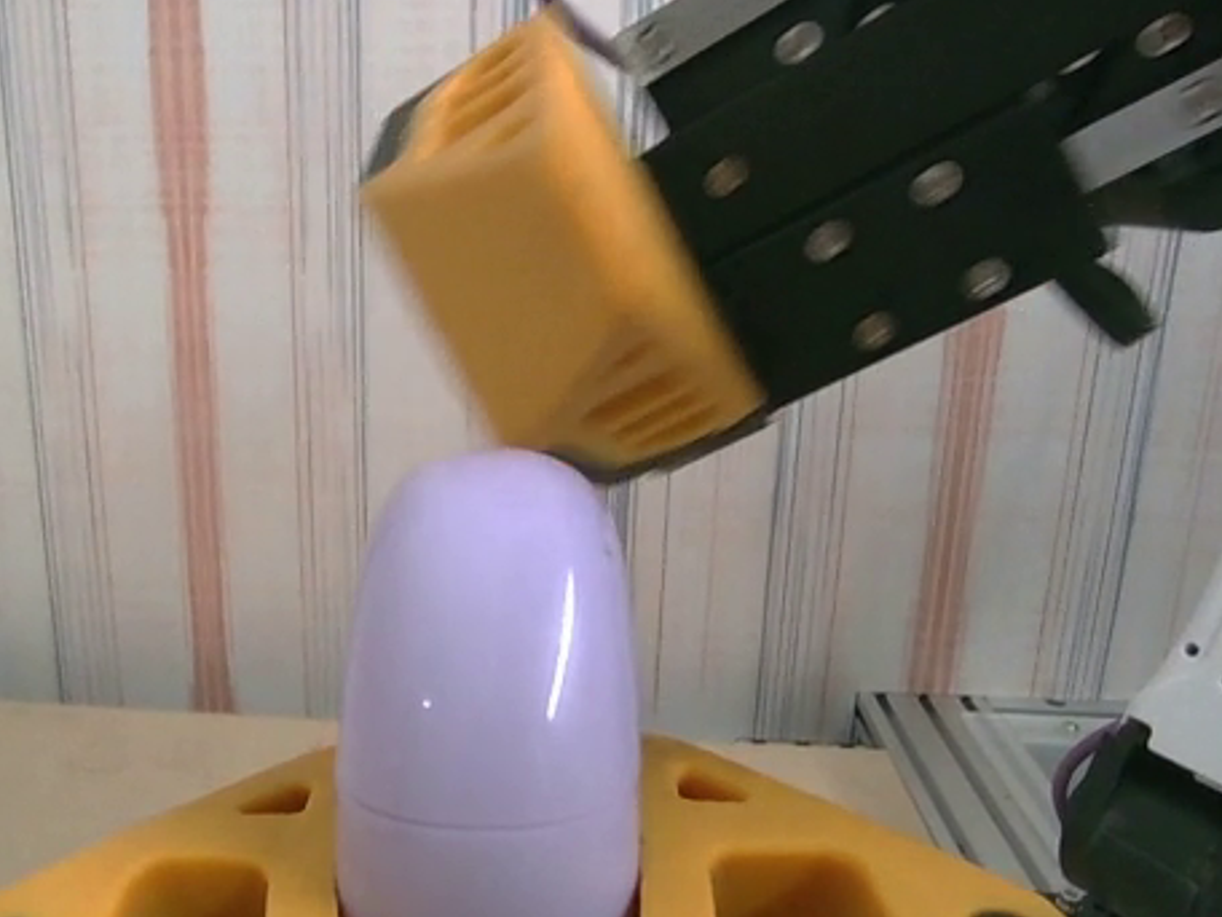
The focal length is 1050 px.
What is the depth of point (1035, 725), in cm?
71.5
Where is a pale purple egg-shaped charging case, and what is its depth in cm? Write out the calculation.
Location: (491, 752)
Edges: (338, 756), (639, 756)
Span in pixels = 639 - 338 = 301 px
Real span: about 2.0 cm
Distance = focal length * real span / span in pixels = 1050 * 2.0 / 301 = 7.0 cm
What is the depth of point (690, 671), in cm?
76.4
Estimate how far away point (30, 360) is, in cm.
74.3
